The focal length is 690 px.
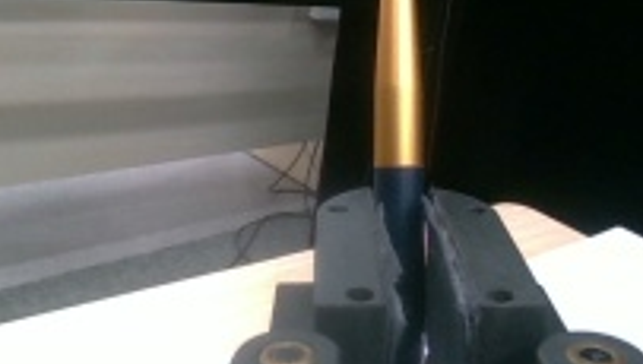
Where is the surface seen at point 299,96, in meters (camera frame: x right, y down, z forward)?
(-0.059, -0.230, 1.879)

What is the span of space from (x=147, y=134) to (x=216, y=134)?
198mm

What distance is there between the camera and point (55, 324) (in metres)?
0.37

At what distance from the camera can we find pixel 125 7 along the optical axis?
56.79 inches

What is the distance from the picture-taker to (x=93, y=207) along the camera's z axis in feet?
5.69

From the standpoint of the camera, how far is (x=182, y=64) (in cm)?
159.0

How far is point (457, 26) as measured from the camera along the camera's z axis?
4.808ft

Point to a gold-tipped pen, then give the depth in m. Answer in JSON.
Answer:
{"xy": [394, 49], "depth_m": 0.108}

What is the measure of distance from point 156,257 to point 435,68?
0.83m

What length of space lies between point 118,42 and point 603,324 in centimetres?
126.2

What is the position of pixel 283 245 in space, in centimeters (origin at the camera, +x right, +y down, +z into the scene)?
(-10.4, 17.6, 190.2)

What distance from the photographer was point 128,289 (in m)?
1.59

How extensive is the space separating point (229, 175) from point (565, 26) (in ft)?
3.48

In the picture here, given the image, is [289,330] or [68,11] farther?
[68,11]

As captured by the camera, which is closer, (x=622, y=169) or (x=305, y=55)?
(x=622, y=169)

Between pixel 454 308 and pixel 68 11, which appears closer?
pixel 454 308

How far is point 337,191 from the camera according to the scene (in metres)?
1.48

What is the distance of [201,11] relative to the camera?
1570 millimetres
